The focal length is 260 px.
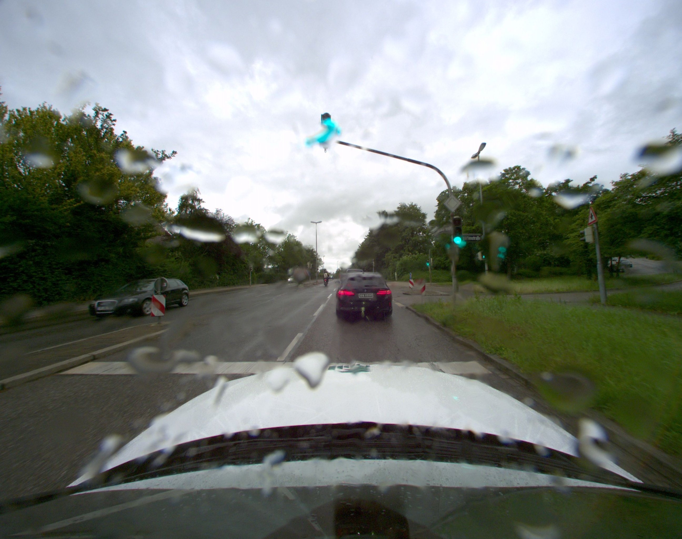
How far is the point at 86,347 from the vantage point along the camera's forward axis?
16.5 ft

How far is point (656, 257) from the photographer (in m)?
8.40

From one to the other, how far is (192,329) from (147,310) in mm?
1268

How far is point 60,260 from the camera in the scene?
1300cm

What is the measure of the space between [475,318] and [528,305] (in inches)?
59.5

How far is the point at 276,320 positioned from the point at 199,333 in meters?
2.19

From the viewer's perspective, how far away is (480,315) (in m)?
5.62

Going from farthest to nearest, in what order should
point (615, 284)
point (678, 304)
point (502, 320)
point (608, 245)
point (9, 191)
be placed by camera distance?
point (608, 245) → point (615, 284) → point (9, 191) → point (678, 304) → point (502, 320)

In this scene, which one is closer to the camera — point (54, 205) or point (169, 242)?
point (54, 205)

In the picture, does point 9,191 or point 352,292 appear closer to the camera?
point 352,292

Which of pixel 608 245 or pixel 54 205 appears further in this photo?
pixel 608 245

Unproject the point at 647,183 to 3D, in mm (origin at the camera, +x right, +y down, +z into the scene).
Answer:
(8581, -2374, 7257)

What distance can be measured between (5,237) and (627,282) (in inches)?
1379

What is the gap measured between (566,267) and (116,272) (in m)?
56.3

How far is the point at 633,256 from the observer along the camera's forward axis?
17.6 meters

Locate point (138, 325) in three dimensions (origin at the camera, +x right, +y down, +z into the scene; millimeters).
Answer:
(-5610, 1530, 6904)

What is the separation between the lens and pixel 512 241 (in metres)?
30.1

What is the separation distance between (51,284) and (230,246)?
18571 mm

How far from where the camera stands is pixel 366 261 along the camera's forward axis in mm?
58082

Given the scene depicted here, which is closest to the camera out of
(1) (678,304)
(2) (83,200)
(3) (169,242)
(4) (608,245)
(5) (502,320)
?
(5) (502,320)

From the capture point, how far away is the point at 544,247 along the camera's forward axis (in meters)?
43.9

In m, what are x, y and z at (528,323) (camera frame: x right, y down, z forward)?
(3.43, 1.03, 4.78)

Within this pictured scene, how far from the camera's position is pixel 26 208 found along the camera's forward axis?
37.1 feet
